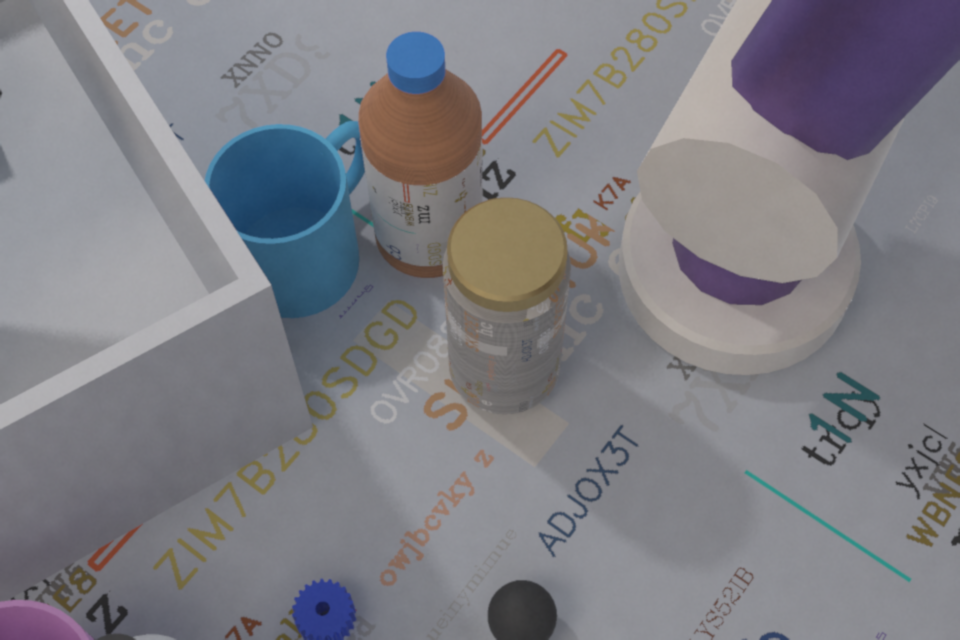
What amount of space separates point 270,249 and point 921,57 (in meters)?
0.356

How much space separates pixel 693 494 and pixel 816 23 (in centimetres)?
29.5

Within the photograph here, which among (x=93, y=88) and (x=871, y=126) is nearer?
(x=871, y=126)

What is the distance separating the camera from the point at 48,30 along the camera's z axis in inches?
35.40

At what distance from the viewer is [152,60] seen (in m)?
0.901

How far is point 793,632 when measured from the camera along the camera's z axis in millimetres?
721

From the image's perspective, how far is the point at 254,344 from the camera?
663mm

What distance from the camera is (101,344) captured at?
80.0cm

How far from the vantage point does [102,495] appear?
2.290ft

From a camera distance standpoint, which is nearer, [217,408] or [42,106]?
[217,408]

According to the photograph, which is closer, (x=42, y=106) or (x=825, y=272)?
(x=825, y=272)

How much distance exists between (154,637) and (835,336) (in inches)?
17.11

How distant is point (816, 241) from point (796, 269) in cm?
3.1

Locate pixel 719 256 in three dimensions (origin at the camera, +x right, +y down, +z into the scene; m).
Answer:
(0.125, -0.033, 0.704)

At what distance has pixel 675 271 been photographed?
2.572ft

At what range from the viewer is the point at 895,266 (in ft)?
2.707

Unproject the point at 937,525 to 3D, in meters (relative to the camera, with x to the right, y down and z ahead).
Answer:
(0.255, 0.114, 0.749)
